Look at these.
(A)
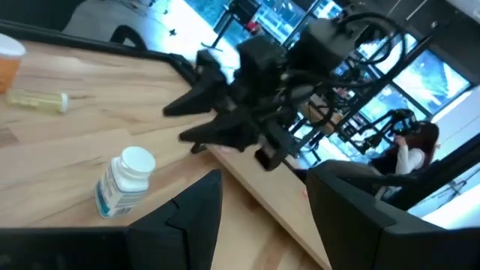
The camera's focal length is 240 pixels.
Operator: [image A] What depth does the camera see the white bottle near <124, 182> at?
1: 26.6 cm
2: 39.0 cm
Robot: 1
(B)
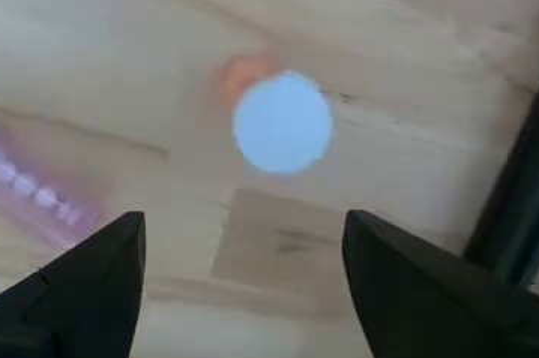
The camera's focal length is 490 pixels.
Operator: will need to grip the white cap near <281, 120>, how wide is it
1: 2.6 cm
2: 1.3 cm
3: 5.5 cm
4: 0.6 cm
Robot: 1
